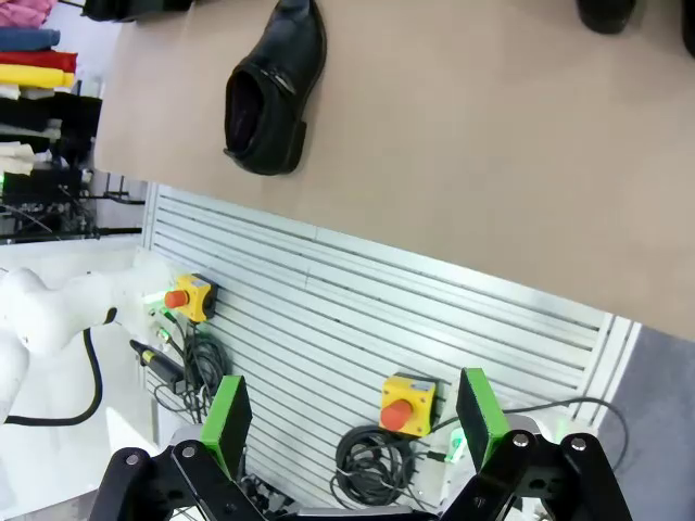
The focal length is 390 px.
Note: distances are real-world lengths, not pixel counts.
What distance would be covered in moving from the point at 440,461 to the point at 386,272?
318 millimetres

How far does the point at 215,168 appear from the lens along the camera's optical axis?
58.6 cm

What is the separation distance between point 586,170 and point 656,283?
13.9cm

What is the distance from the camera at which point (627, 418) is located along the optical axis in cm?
108.7

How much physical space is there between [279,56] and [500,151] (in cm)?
28.6

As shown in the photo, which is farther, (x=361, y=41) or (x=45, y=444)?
(x=45, y=444)

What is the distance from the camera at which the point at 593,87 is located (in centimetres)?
32.8

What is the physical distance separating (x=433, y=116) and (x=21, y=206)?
124.55 inches

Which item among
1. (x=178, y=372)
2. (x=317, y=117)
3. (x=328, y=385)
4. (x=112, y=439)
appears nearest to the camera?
(x=317, y=117)

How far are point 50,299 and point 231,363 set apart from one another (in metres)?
0.40

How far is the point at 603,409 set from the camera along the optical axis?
466mm

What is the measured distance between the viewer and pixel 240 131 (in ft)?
1.49

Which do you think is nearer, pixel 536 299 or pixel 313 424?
pixel 536 299

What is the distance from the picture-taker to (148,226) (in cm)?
91.6

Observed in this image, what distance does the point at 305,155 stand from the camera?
1.655 ft

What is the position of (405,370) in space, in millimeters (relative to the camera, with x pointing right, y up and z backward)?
(93, -165, -614)

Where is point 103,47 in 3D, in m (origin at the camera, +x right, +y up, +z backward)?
(-1.931, 1.743, -2.364)

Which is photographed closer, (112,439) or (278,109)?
(278,109)

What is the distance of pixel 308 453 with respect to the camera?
732 mm

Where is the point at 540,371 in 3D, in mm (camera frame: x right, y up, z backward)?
(277, -150, -511)

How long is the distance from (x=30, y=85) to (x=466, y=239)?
74.65 inches

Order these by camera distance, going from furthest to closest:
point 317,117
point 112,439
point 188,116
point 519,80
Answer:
point 112,439
point 188,116
point 317,117
point 519,80

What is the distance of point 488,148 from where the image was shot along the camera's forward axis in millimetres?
394
